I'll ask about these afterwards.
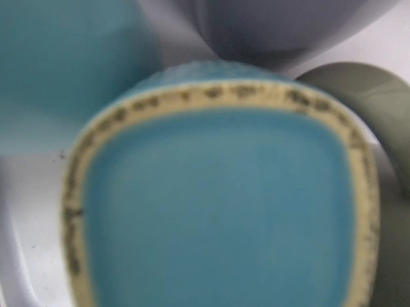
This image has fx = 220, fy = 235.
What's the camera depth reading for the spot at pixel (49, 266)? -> The depth is 6 inches.
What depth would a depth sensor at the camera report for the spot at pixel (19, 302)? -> Roughly 6 inches from the viewpoint.
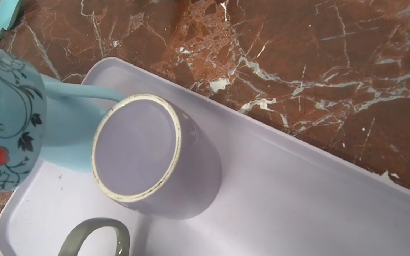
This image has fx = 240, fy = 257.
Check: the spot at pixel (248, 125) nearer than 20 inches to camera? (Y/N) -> Y
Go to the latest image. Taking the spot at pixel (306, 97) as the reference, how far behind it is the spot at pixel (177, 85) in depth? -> Looks like 2 inches.
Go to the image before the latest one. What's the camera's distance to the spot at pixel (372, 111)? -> Somewhere near 2 inches.
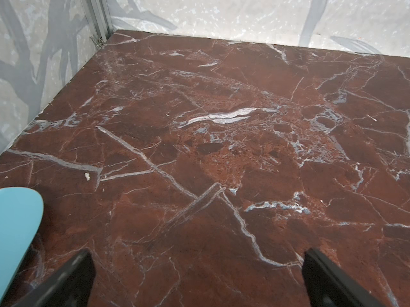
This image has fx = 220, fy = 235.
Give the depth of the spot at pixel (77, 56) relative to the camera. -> The depth is 15 inches.
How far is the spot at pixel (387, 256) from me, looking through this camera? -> 7 inches from the camera.
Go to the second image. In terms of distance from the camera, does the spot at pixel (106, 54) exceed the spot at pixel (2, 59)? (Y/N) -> Y
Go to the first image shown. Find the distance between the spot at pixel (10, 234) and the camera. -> Approximately 6 inches.
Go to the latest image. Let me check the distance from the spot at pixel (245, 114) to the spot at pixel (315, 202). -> Looks like 5 inches.
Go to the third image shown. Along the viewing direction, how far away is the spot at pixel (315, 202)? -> Depth: 8 inches.
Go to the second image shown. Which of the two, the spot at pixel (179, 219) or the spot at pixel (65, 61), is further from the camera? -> I think the spot at pixel (65, 61).
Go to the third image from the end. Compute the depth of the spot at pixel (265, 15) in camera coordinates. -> The spot at pixel (265, 15) sits about 3 inches away.
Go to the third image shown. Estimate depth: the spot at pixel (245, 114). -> About 10 inches.
